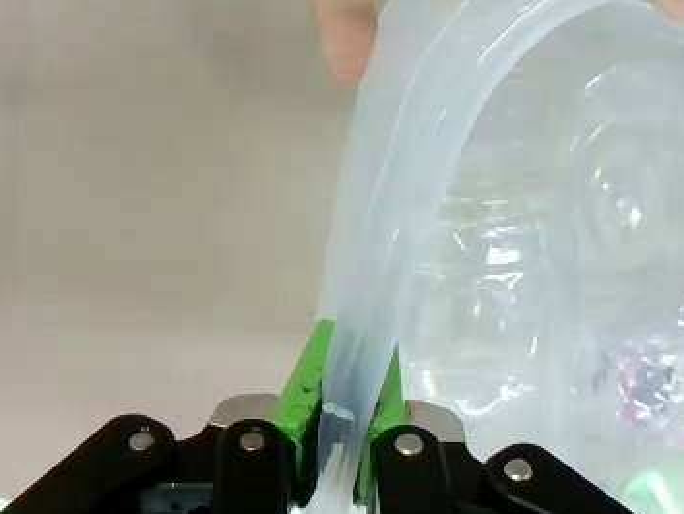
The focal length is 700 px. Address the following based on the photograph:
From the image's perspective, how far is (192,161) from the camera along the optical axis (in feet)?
1.074

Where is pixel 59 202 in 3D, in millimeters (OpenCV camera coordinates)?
(-137, -25, 322)

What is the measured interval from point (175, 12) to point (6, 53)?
0.081 meters

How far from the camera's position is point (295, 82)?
0.320 meters

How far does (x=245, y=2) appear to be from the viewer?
11.70 inches

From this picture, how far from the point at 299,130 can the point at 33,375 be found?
201mm

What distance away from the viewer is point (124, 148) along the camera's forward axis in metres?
0.317

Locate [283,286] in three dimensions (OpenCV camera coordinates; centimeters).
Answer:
(-3.0, 1.6, 37.0)

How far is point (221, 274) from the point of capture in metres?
0.359

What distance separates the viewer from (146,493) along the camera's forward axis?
0.103 meters

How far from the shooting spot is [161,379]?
0.382 metres

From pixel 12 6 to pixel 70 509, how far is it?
10.12 inches

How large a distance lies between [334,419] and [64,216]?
0.788 ft

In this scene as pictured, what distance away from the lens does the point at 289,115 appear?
32.7 centimetres

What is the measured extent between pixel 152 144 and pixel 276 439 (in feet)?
0.778

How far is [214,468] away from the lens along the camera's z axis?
0.106 m

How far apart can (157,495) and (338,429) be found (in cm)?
4.1

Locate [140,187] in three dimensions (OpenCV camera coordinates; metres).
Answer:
(-0.097, -0.033, 0.328)
